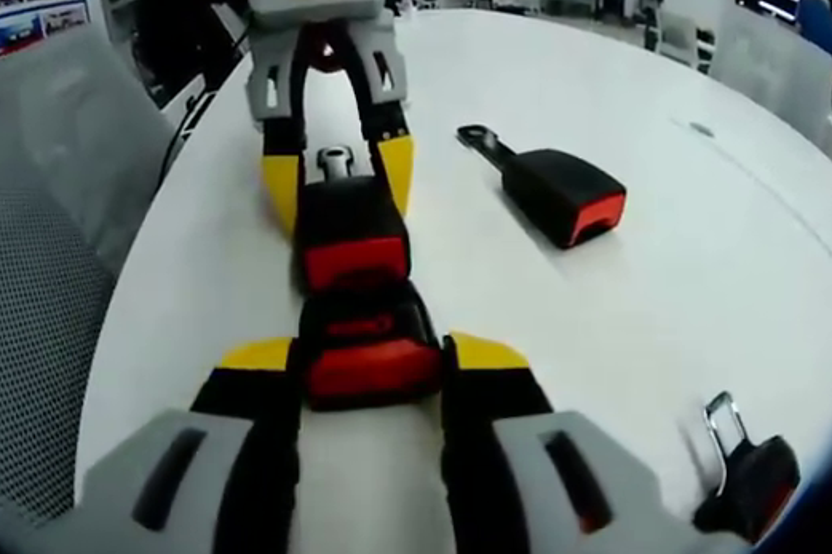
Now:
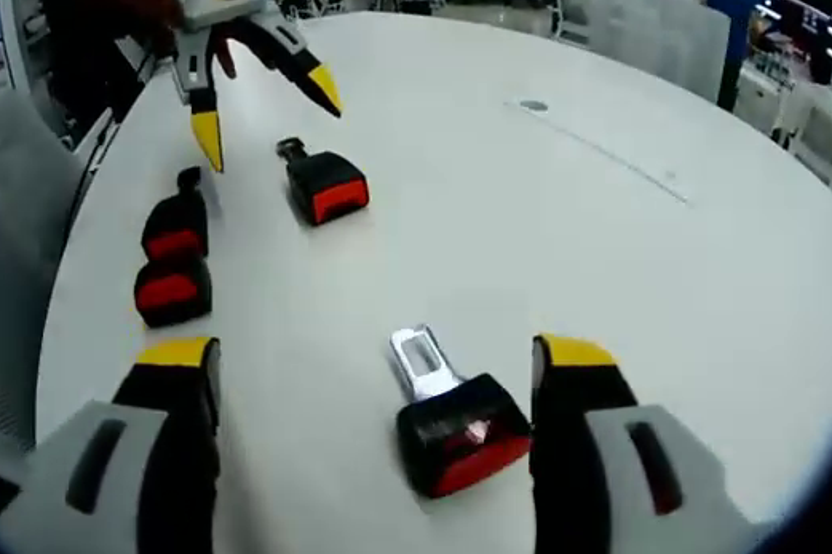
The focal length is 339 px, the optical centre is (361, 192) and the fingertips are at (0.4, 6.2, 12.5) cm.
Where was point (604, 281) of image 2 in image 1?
out of view
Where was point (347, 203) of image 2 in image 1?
[600, 223]
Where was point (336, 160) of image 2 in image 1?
[579, 163]
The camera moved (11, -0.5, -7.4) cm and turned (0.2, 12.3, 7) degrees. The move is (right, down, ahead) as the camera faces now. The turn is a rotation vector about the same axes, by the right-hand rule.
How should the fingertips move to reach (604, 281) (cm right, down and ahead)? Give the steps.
In image 1: out of view, so can't triangulate
Depth by eye: about 17.7 cm
Right of the camera: about 16.2 cm
Down from the camera: about 6.0 cm
Offset = (right, down, depth) - fingertips = (16.2, 6.0, 17.7) - (0.4, 6.2, 12.5) = (15.8, -0.2, 5.2) cm
If I closed now, would that point be between the fingertips? no
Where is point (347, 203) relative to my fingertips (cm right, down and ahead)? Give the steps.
In image 1: (600, 223)
Lens distortion: too large to triangulate
Depth by eye: about 25.4 cm
Right of the camera = (x - centre x) * depth / focal length = (347 - 361) * 25.4 / 339 = -1.0 cm
Down from the camera = (y - centre y) * depth / focal length = (203 - 192) * 25.4 / 339 = 0.8 cm
Offset = (right, down, depth) - fingertips = (-1.0, 0.8, 25.4) - (0.4, 6.2, 12.5) = (-1.4, -5.4, 12.9) cm
If I closed now, would that point be between the fingertips? no
